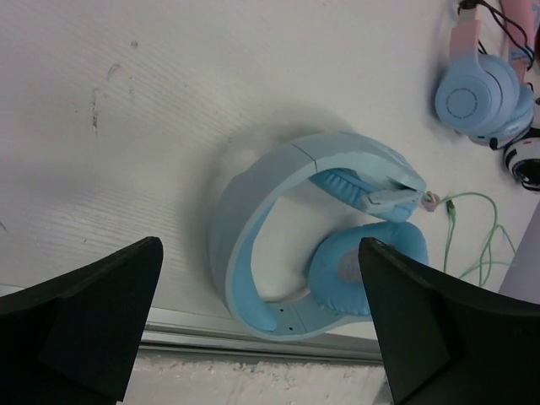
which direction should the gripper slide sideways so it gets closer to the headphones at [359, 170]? right
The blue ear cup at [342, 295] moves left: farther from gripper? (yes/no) no
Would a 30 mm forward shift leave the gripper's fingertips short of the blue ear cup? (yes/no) yes
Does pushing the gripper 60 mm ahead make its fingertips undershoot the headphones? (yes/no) yes
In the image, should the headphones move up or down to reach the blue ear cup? down
